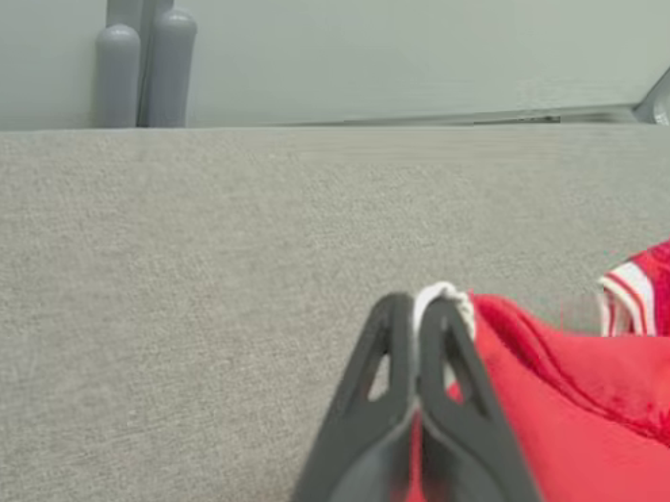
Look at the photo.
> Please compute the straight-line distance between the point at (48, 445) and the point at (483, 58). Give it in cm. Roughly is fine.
78
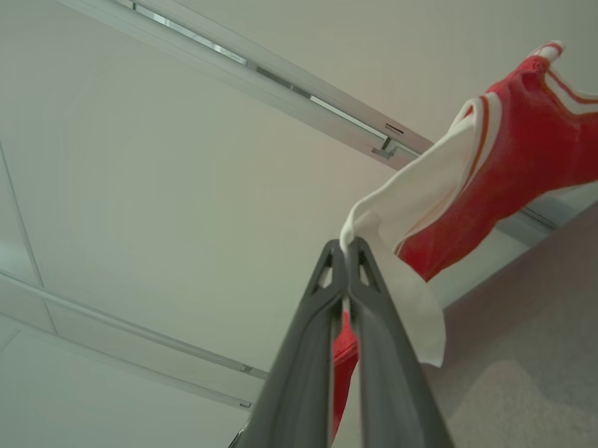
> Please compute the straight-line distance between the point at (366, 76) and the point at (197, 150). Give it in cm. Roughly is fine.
33
